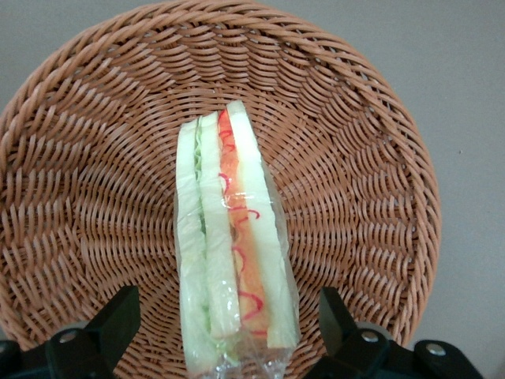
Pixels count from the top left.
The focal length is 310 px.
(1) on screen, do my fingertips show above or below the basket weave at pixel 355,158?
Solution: below
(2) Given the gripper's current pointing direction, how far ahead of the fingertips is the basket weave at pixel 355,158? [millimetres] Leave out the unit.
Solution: 70
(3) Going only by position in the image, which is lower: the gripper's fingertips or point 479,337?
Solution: point 479,337
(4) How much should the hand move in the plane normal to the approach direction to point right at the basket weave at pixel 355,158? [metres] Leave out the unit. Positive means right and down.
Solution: 0.086, -0.067
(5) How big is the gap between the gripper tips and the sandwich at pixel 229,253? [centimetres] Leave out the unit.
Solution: 3.6
